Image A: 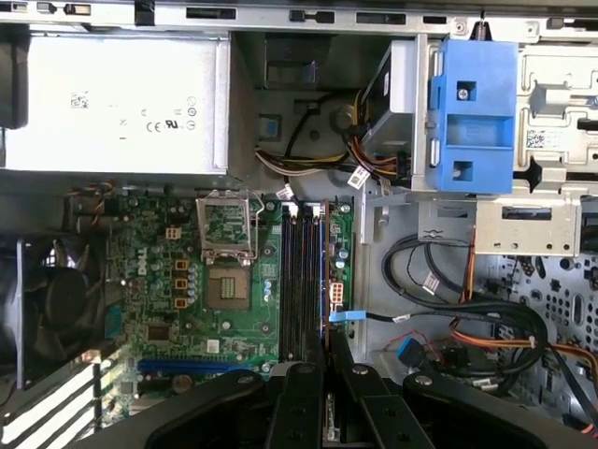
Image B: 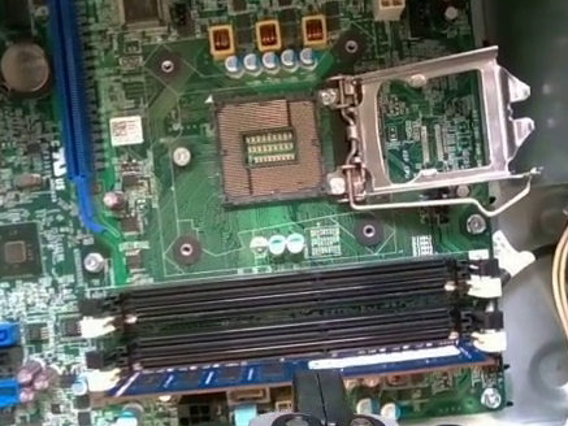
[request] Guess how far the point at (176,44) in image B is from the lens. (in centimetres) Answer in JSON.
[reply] {"result_cm": 20.9}
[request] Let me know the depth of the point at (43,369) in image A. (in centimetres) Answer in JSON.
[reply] {"result_cm": 23.5}
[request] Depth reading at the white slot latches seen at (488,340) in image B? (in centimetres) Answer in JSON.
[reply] {"result_cm": 19.1}
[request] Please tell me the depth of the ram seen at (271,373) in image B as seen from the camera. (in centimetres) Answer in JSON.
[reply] {"result_cm": 19.3}
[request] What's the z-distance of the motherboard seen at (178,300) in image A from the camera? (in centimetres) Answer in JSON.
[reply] {"result_cm": 35.4}
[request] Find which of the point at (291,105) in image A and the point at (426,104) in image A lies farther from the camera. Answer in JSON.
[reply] {"result": "point at (291,105) in image A"}
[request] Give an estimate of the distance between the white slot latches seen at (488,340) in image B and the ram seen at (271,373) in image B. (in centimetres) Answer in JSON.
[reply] {"result_cm": 8.3}
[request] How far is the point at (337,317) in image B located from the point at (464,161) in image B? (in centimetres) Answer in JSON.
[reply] {"result_cm": 8.1}
